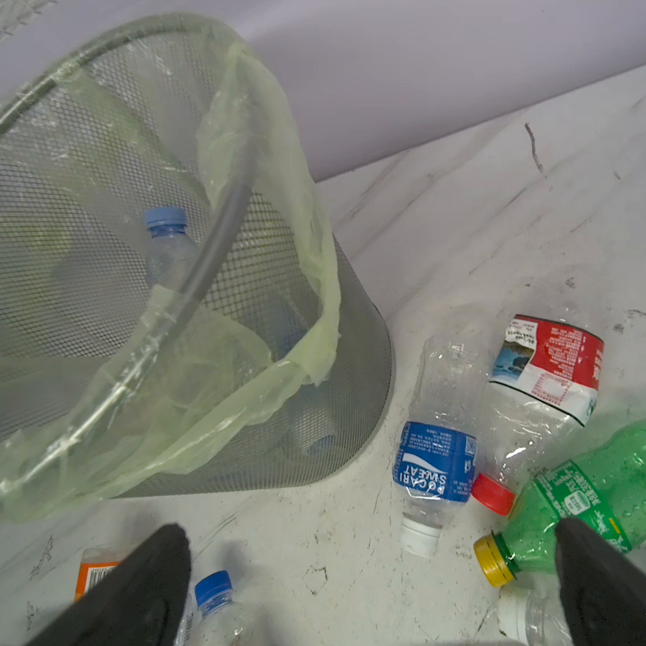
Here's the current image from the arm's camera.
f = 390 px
Prompt: Tool tip moves 4.9 cm along its heading. Still short of the green bottle seen at (615, 487) afterwards? Answer yes or no.
Response: Yes.

Prompt: Camera view: the green bottle seen at (615, 487) left or right of the gripper? Tell me briefly.
Response: right

